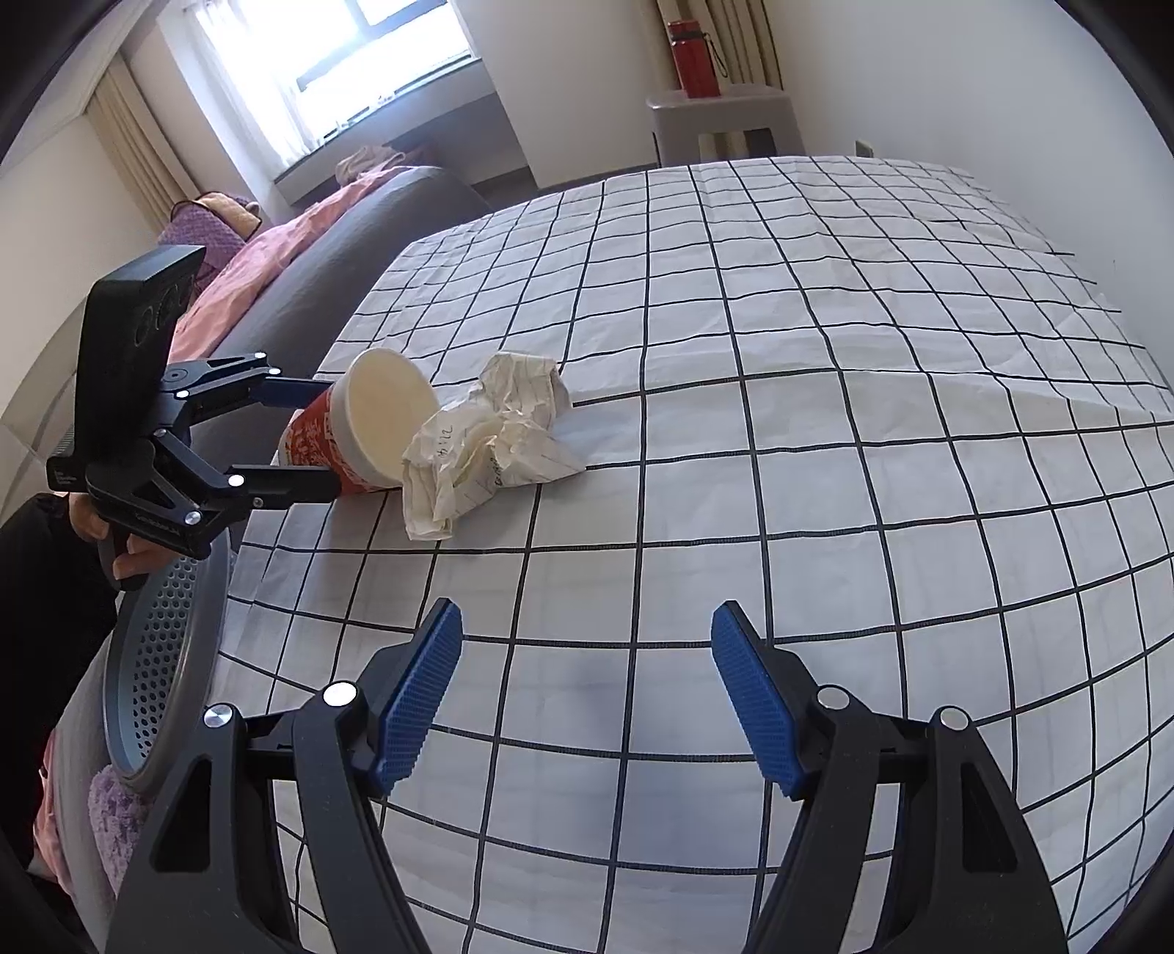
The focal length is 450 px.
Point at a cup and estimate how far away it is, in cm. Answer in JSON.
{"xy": [360, 425], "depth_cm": 18.3}
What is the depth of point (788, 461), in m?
0.17
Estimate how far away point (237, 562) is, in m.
0.24
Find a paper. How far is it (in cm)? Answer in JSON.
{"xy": [491, 439], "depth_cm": 18.2}
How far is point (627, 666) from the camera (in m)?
0.15
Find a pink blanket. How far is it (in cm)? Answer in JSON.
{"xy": [266, 256], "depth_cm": 62.5}
